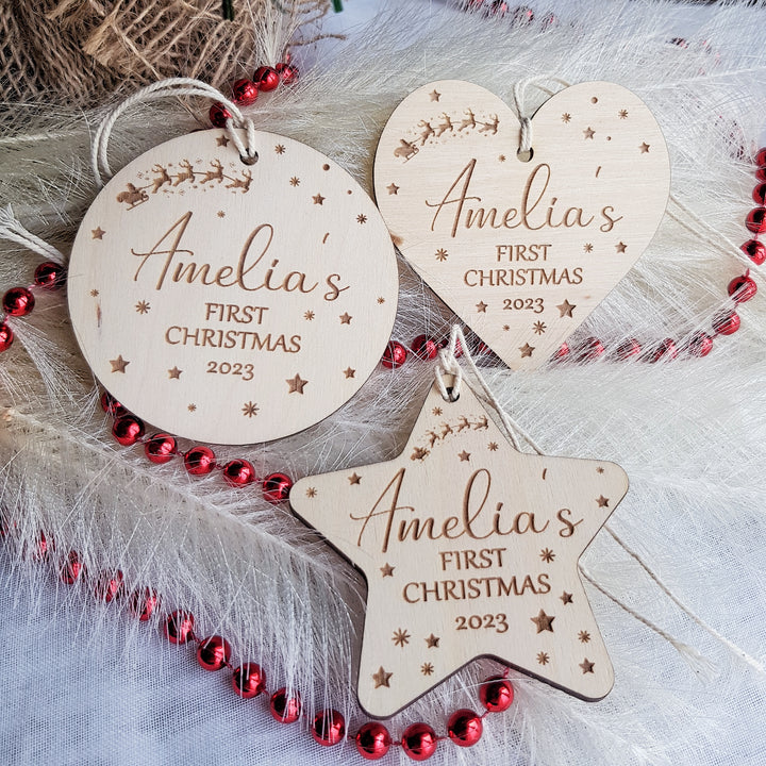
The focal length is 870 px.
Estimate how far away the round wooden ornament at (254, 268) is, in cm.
24.4
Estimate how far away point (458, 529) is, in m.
0.229
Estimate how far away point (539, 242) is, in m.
0.263
